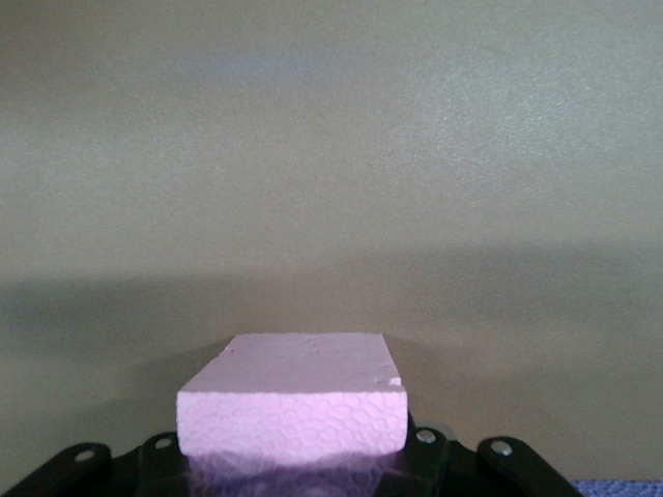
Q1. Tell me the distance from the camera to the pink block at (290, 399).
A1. Estimated at 0.104m.

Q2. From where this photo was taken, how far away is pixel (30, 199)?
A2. 0.160m or so.

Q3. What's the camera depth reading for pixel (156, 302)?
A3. The depth is 0.166m.

